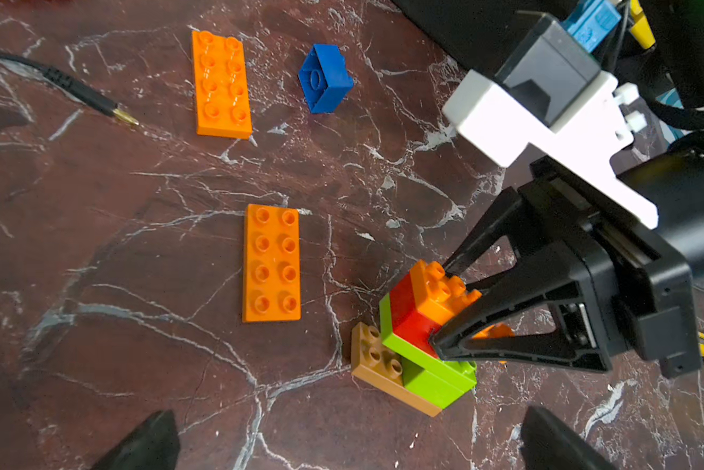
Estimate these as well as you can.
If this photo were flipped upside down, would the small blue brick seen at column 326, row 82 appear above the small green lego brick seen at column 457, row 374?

no

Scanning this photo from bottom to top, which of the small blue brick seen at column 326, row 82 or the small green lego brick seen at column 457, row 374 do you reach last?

the small blue brick

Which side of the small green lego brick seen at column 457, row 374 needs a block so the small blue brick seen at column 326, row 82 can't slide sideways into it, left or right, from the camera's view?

left

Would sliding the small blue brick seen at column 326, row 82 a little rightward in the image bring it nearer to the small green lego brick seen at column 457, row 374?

yes

